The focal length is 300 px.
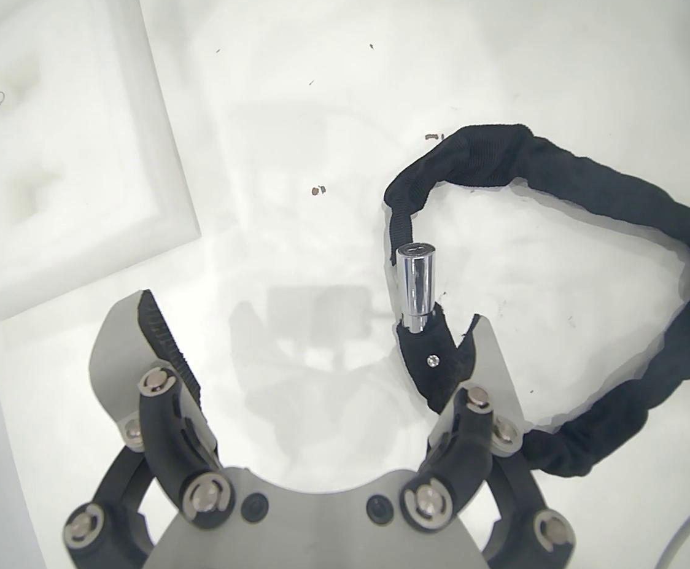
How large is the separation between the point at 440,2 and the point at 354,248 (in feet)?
0.58

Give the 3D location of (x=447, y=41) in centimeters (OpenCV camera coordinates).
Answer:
(6.8, -16.0, 19.9)

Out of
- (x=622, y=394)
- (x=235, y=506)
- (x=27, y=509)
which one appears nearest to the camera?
(x=235, y=506)

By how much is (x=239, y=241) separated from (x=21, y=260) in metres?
0.14

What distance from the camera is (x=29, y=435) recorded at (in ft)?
0.63

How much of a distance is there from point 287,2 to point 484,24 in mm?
137

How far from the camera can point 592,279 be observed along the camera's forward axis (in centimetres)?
18.1

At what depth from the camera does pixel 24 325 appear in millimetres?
199

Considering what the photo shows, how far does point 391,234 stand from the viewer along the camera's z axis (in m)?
0.18

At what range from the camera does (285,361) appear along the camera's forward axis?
0.619 ft

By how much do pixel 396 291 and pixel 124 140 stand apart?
0.19 m

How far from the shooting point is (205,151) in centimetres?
20.4

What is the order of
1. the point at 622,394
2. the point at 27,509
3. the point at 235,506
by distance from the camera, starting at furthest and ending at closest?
the point at 27,509 → the point at 622,394 → the point at 235,506

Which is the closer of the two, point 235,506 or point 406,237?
point 235,506

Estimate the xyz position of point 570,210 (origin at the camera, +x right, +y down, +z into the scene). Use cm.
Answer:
(13.6, -4.5, 18.5)

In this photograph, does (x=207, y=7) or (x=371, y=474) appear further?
(x=207, y=7)

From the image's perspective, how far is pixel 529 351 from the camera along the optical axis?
7.10 inches

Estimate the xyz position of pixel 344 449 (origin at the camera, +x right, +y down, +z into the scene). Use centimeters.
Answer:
(0.0, 10.6, 18.2)

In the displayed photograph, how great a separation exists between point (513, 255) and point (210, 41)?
260 millimetres

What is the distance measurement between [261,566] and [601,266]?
224 mm

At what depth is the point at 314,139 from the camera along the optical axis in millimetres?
199

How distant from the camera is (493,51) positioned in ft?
0.65

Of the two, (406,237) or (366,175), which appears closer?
(406,237)
